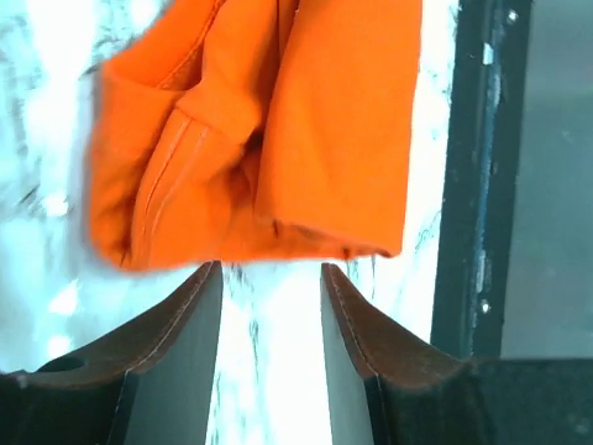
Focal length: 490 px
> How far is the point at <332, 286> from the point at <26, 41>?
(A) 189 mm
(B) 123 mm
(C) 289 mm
B
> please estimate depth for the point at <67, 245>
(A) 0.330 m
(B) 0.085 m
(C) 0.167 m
C
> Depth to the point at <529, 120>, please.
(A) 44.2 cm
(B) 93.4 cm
A
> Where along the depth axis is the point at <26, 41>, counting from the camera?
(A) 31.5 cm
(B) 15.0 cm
B
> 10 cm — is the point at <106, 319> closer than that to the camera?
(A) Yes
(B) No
B
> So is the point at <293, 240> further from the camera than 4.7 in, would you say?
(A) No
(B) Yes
B
